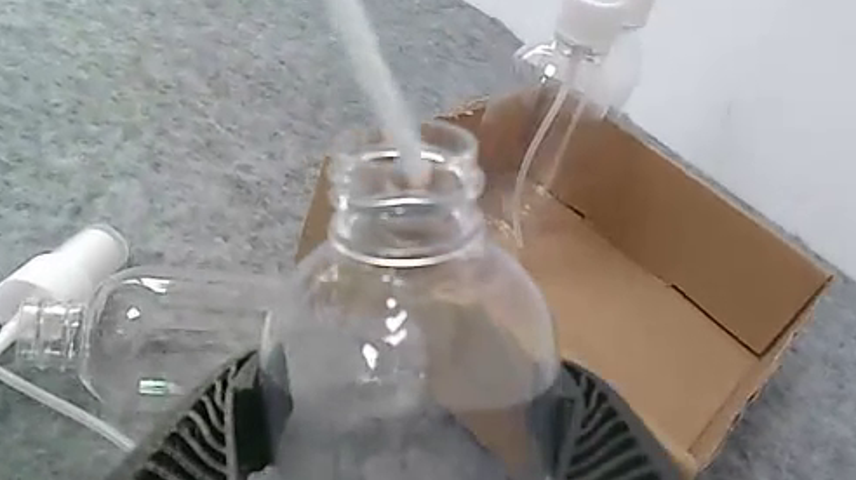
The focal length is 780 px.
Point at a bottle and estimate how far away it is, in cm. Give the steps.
Pixel: (411, 369)
Endpoints: (265, 375), (559, 375)
Span in pixels = 559 - 265 = 294 px
Actual span: about 4.5 cm
Depth = focal length * actual span / span in pixels = 780 * 4.5 / 294 = 11.9 cm
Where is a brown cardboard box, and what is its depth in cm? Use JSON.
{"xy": [677, 298], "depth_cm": 36.6}
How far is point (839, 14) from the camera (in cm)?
41.6
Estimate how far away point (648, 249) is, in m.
0.369
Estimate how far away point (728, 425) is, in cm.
26.9
